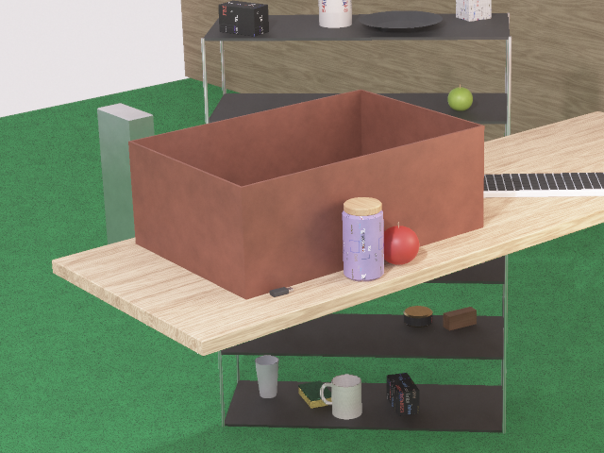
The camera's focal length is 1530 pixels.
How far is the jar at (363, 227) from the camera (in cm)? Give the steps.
Real size ≈ 16.0 cm
Endpoints: (363, 197), (363, 281)
Apparent size = 281 - 197 = 84 px
Depth = focal length * real size / apparent size = 1530 * 16.0 / 84 = 291.4 cm
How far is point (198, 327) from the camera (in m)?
2.74
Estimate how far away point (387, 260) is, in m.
2.98
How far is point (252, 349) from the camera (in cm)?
429.7
